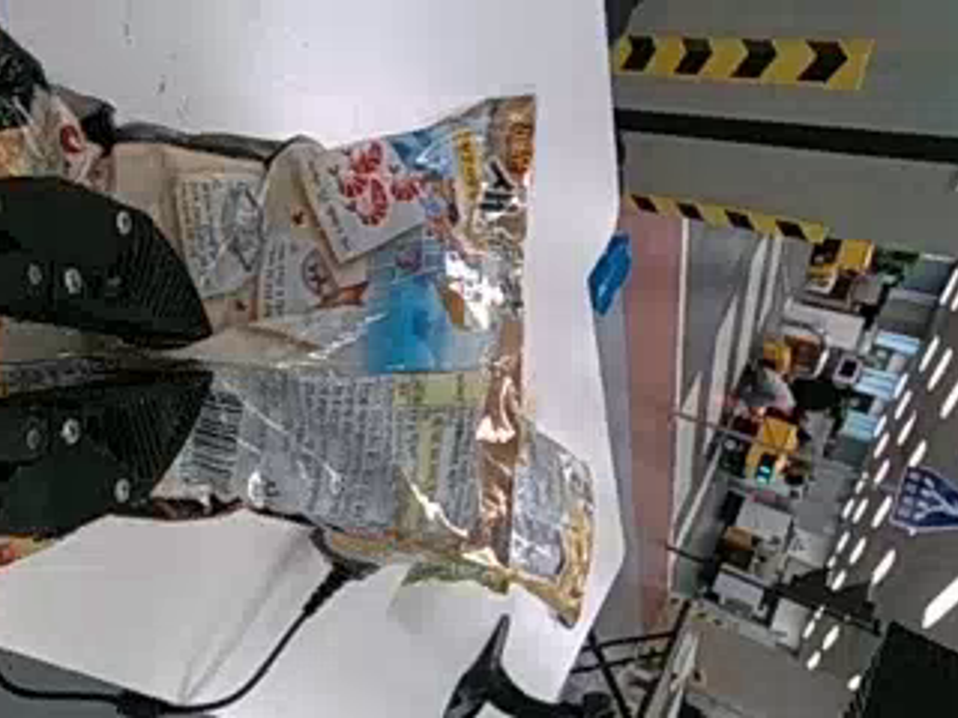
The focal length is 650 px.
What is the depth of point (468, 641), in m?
0.830
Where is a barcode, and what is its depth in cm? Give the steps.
Position in the image: (208, 462)
Endpoints: (204, 476), (225, 391)
Size in the image = √((225 − 204)² + (476 − 391)²) = 88 px
Real size ≈ 2.9 cm
Distance = focal length × real size / size in the image = 650 × 2.9 / 88 = 21.4 cm
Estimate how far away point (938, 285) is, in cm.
803.4
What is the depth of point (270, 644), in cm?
46.8
